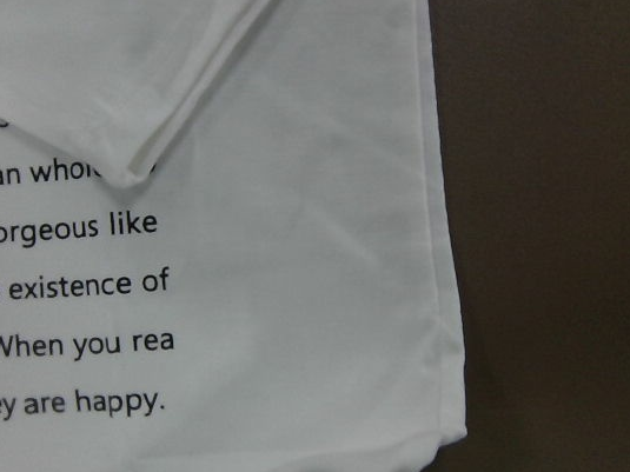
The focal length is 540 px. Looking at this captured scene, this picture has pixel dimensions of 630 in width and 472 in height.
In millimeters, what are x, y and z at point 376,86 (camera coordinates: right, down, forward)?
(22, -54, 197)

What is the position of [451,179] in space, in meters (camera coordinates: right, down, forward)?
(0.049, -0.020, 0.195)

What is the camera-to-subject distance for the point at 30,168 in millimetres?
212

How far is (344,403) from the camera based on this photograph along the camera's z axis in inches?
7.76

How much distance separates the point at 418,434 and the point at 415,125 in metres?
0.11

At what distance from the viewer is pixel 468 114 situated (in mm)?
195

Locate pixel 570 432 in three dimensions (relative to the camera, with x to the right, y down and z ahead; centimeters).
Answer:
(9.0, 6.9, 19.0)

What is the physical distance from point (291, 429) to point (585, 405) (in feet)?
0.34

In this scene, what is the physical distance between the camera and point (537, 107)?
7.56 inches

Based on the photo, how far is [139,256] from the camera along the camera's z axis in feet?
0.68

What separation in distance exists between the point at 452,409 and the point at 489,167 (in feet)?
0.28

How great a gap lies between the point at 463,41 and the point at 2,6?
176 millimetres

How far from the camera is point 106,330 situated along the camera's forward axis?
0.21 meters

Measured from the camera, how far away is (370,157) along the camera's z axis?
197mm

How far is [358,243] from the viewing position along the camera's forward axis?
0.20 m

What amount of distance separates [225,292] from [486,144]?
0.358 ft

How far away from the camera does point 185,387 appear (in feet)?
0.67

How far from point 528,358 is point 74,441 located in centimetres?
17.3
